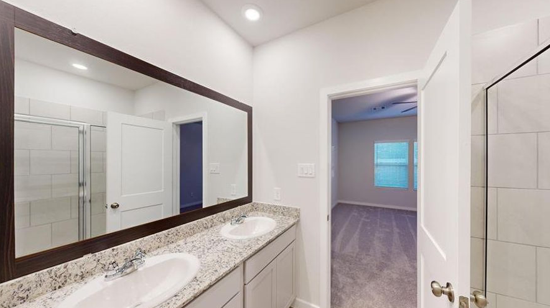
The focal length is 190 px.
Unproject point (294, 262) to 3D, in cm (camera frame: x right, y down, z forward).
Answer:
(20, 99, 168)

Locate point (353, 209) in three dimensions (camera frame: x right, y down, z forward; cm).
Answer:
(212, 148, 477)

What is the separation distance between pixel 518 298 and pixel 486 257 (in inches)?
8.8

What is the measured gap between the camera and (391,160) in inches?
191

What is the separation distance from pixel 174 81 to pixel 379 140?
16.6 ft

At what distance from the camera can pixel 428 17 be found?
125 centimetres

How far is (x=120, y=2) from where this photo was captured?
117 cm

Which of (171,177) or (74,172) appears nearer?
(74,172)

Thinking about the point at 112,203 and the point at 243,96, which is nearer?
the point at 112,203

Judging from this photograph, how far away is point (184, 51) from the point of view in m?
1.47

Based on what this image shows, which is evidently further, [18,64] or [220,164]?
[220,164]

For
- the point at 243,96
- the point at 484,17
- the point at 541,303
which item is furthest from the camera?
the point at 243,96

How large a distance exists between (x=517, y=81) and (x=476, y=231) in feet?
2.75

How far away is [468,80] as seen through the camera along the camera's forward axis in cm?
60

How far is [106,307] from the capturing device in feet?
2.86

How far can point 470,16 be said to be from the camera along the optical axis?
2.03ft

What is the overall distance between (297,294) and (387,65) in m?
2.09

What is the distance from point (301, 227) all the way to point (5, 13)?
1977 millimetres

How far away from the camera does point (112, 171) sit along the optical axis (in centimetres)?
113

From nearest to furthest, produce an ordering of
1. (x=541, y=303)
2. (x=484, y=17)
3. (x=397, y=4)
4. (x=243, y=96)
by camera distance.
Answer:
(x=541, y=303), (x=484, y=17), (x=397, y=4), (x=243, y=96)

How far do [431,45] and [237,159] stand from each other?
1.76 metres

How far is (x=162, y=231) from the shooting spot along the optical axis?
4.12 feet

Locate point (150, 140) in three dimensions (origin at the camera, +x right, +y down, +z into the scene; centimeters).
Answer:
(-78, -8, 131)
